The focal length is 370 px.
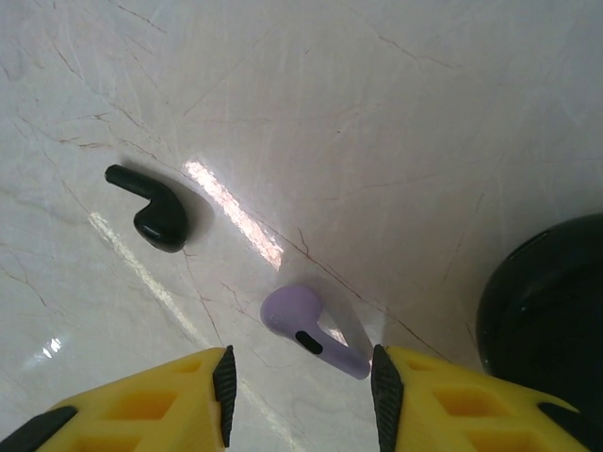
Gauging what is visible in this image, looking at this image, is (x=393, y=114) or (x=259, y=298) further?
(x=259, y=298)

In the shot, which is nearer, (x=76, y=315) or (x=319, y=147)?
(x=319, y=147)

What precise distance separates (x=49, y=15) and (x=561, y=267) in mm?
144

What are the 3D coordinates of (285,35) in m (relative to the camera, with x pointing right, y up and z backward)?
(-0.003, 0.045, -0.086)

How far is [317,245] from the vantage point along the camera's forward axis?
0.10m

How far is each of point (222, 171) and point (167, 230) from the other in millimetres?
22

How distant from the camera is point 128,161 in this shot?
0.11 m

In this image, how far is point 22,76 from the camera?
0.385 ft

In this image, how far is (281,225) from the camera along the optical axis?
0.326ft

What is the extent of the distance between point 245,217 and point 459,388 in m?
0.07

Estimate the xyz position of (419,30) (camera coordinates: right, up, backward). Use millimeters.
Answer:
(25, 41, -76)

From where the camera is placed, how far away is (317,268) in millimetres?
99

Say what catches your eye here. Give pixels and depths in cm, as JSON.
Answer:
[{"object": "black case", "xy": [546, 301], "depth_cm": 6.6}, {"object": "lilac earbud", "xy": [311, 331], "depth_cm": 8.9}]

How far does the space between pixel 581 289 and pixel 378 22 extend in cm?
6.5

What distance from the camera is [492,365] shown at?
0.245 ft

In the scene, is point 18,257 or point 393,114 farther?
point 18,257

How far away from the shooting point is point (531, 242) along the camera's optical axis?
7.4cm

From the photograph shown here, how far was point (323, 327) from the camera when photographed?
0.337 feet
